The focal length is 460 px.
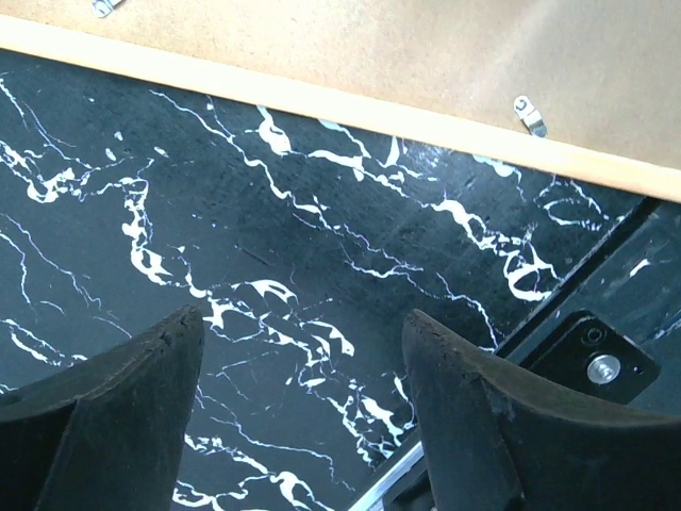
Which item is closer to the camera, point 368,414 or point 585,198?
point 585,198

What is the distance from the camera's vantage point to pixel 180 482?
12.62 inches

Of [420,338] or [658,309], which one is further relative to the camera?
[658,309]

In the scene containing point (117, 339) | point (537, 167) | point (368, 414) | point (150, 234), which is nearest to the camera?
point (537, 167)

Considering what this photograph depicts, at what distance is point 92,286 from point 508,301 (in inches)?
9.97

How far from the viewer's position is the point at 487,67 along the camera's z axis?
0.758 feet

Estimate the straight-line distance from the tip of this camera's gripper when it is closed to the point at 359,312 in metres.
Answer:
0.137

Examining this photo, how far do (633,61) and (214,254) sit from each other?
23.9 cm

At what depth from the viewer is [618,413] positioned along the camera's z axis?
0.230 feet

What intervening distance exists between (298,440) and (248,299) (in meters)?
0.109

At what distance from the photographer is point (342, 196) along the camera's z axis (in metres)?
0.259

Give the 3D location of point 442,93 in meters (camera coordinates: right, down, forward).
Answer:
(0.050, -0.081, 0.234)

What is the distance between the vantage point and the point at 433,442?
11.5 centimetres

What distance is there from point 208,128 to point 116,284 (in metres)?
0.111

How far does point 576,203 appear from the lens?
266 millimetres

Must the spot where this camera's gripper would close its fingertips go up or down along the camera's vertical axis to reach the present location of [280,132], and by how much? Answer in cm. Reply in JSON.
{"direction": "up", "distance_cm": 8.5}

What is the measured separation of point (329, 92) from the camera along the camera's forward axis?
0.742 feet

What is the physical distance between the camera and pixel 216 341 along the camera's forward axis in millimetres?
285

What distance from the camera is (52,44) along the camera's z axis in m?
0.212

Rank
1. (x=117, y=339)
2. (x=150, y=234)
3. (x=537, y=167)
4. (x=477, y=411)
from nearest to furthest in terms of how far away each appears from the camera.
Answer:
(x=477, y=411), (x=537, y=167), (x=150, y=234), (x=117, y=339)

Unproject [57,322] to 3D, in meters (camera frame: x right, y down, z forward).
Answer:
(-0.179, 0.042, 0.277)

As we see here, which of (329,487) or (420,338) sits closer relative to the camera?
(420,338)

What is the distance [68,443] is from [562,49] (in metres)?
0.255

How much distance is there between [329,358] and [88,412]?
22.7cm

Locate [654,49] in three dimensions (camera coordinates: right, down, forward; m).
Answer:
(0.151, -0.099, 0.231)

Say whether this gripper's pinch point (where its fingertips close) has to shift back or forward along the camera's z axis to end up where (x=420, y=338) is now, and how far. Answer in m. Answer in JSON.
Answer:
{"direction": "back", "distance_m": 0.021}

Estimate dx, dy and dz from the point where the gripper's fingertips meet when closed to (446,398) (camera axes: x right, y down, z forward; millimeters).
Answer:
(36, 13, -44)
